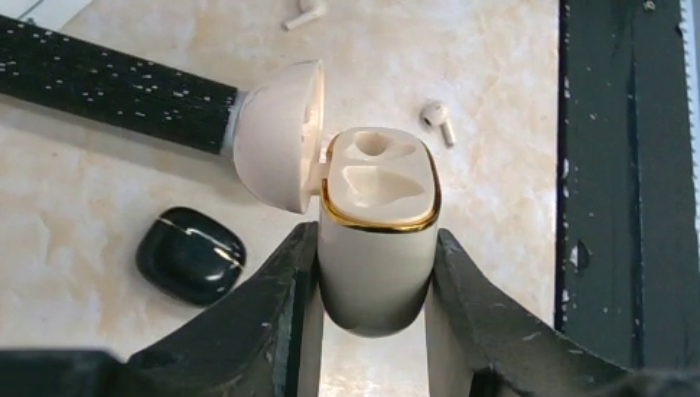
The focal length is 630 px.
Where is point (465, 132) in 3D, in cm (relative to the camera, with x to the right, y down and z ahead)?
(7.9, -4.6, 42.3)

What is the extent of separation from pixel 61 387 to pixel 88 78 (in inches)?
12.30

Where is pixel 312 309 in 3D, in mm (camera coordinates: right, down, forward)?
(-7, 20, 115)

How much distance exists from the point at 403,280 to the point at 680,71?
48.0 centimetres

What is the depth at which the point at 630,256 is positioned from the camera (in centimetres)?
44.0

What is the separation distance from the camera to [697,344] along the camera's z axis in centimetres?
43.7

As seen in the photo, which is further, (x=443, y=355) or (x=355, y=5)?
(x=355, y=5)

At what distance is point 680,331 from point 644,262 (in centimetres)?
5.4

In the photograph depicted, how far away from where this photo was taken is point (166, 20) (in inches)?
14.75

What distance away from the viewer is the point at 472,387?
70mm

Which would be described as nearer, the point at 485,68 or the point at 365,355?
the point at 365,355

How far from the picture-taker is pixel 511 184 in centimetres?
42.5

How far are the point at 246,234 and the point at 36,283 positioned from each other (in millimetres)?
108

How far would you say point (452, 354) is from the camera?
0.090 metres

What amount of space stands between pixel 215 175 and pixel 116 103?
70 millimetres

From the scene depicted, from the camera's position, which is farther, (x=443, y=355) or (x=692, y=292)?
(x=692, y=292)

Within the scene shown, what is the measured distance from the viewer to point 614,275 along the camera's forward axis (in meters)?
0.431

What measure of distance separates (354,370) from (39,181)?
20.0cm

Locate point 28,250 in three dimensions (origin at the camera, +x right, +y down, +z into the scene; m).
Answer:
(-0.164, 0.026, 0.324)

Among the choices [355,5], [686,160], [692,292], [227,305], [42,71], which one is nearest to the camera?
[227,305]

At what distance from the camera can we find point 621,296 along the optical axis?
1.407 ft

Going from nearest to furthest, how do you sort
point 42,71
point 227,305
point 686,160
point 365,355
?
point 227,305
point 42,71
point 365,355
point 686,160

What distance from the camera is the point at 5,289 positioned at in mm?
317
